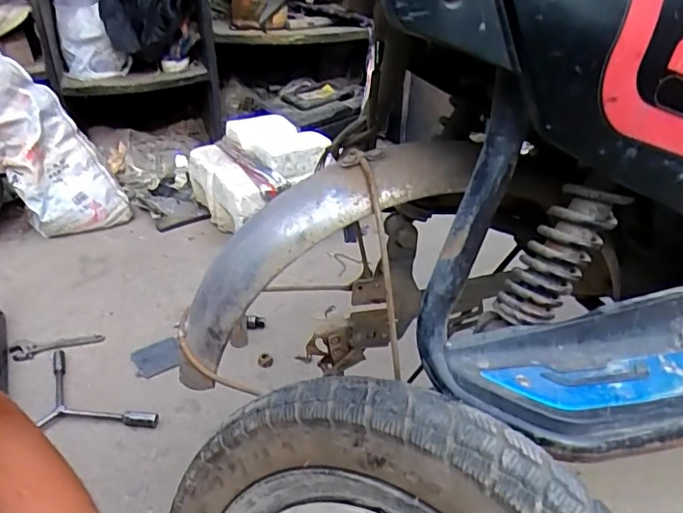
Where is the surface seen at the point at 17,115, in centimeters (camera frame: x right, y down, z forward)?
(-63.8, -27.9, 102.6)

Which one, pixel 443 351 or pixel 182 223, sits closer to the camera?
pixel 443 351

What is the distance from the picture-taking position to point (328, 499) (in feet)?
1.128

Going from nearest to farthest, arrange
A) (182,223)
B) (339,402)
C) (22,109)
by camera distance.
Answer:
(339,402) < (22,109) < (182,223)

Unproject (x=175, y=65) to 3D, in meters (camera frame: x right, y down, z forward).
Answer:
(-0.454, -0.521, 1.463)

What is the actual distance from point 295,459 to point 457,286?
14.8 centimetres

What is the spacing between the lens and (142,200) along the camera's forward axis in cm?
124.7

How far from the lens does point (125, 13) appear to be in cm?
148.2

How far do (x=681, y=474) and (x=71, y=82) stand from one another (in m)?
1.326

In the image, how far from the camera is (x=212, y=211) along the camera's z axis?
1.174 meters

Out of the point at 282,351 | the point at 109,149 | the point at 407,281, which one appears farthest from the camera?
the point at 109,149

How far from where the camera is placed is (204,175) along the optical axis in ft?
3.775

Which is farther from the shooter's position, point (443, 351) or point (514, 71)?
point (443, 351)

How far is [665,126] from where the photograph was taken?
30.1 cm

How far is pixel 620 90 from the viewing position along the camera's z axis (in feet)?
0.930

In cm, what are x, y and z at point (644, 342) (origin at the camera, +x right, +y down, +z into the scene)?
(21.1, 6.1, 39.4)

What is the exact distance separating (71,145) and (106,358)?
1.706 feet

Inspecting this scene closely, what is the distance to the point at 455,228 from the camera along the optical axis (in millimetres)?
330

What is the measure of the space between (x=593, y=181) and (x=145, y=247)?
0.950 meters

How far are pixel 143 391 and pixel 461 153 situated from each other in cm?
58.9

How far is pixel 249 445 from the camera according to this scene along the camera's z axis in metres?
0.350

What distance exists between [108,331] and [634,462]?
78.4cm

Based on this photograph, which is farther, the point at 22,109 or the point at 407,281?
the point at 22,109
